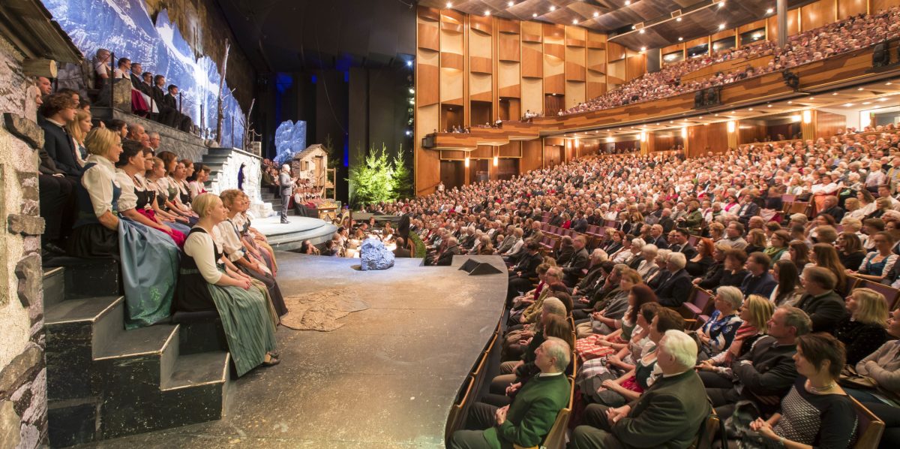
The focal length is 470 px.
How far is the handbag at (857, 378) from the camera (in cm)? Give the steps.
Edges: (842, 369), (875, 388)
Actual size ≈ 17.0 cm
Apparent size = sqrt((875 - 842)^2 + (388 - 369)^2) = 38 px
Distance = focal length * actual size / apparent size = 470 * 17.0 / 38 = 210.3 cm
